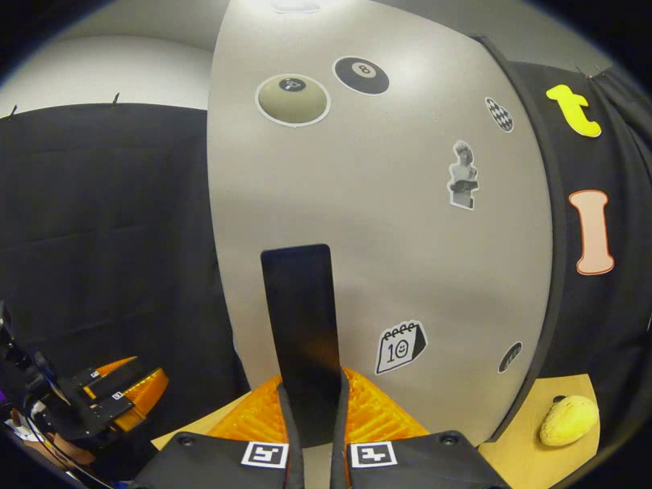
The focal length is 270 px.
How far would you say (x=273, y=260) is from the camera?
0.344ft

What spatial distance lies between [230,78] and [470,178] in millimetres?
201

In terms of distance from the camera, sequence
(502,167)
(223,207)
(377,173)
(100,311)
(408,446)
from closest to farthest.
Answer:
(408,446) < (223,207) < (377,173) < (502,167) < (100,311)

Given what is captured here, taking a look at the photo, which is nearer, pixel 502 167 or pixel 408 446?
pixel 408 446

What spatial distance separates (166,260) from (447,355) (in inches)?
27.42

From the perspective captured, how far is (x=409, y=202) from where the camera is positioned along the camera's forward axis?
16.6 cm

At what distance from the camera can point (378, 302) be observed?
0.16 m

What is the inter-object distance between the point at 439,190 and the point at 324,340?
0.14 m

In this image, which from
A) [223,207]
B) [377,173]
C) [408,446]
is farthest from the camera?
[377,173]

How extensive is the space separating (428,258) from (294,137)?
0.13 meters

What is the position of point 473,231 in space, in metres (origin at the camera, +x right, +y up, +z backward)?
(0.121, 0.014, -0.186)

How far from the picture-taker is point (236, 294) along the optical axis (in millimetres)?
127

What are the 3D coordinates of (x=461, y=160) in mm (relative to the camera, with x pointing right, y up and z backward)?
(114, 81, -184)

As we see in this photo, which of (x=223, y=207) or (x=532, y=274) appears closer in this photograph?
(x=223, y=207)

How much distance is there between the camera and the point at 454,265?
0.18 metres

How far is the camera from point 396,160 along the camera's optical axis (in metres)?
0.16

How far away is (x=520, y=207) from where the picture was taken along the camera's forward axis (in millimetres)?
212

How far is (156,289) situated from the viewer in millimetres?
579

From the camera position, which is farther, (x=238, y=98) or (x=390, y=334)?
(x=390, y=334)

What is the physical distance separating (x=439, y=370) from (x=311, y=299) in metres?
0.16

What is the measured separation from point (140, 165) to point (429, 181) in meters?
0.79

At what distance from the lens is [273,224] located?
0.458 ft

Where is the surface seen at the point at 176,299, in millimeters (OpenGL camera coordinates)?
(-413, -166, -607)
